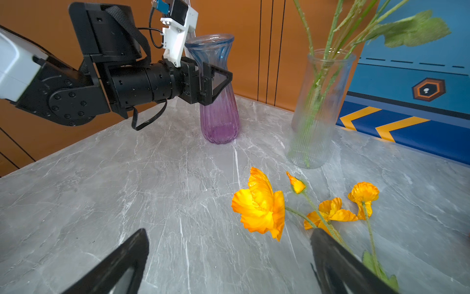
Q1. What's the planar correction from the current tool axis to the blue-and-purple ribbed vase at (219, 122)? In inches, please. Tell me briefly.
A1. You'd move 0.7 inches to the left and 2.0 inches down.

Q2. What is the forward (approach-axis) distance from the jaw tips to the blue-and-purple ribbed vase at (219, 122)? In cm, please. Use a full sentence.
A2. The along-axis distance from the fingertips to the blue-and-purple ribbed vase at (219, 122) works out to 31.6 centimetres.

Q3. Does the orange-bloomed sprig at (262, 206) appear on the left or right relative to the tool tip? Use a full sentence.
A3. To line up with the orange-bloomed sprig at (262, 206), the gripper must shift right.

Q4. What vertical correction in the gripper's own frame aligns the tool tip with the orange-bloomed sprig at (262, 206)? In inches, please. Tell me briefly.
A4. It's 1.1 inches down in the gripper's frame.

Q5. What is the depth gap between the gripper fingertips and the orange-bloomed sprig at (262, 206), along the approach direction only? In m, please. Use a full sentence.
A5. In the pointing direction, the distance still to close between the jaws and the orange-bloomed sprig at (262, 206) is 0.047 metres.

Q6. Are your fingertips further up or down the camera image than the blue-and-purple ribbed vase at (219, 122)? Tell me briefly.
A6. In the camera image, the fingertips appear further down.

